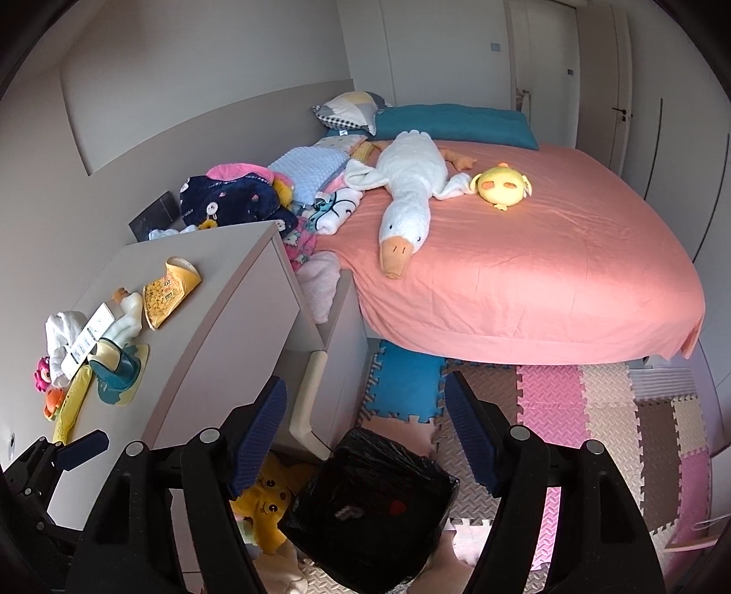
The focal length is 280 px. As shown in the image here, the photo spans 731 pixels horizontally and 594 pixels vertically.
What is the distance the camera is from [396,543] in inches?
22.39

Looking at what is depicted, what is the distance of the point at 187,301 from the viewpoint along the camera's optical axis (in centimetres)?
28.8

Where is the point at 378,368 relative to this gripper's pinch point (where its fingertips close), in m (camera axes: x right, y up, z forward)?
(0.047, -0.193, 0.920)

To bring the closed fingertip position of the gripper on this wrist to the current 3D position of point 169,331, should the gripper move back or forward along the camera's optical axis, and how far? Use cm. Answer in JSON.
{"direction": "forward", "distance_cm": 12.8}

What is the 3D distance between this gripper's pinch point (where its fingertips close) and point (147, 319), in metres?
0.279

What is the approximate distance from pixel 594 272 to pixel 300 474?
1.081 meters

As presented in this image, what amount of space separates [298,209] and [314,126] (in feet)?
3.518

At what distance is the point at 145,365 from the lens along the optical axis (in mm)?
228

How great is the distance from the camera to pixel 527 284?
0.684 metres

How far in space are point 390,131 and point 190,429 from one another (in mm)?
1805

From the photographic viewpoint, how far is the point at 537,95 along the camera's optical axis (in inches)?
95.23

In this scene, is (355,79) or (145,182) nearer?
(145,182)

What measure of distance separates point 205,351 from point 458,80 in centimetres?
294.7

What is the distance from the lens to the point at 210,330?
0.898ft

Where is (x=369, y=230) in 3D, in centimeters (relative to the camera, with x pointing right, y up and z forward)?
(1.1, 22.9, 81.7)

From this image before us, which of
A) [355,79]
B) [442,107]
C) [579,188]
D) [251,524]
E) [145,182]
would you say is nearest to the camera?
[145,182]

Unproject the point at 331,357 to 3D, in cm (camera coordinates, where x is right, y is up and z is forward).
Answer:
(-8.0, -11.7, 64.8)

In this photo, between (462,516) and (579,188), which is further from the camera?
(579,188)

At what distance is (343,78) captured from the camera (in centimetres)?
185.7

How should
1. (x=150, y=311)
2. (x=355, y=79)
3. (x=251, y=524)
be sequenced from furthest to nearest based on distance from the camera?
(x=355, y=79)
(x=251, y=524)
(x=150, y=311)

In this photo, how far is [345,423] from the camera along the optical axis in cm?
79.3

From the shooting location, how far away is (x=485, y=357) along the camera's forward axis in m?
0.913

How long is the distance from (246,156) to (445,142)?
1.178 meters

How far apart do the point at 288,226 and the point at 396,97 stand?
2.415 m

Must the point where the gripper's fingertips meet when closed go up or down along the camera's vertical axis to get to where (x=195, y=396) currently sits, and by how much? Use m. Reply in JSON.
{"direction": "down", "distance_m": 0.057}

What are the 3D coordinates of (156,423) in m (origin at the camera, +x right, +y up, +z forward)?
(-0.194, -0.108, 0.191)

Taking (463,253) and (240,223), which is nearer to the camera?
(240,223)
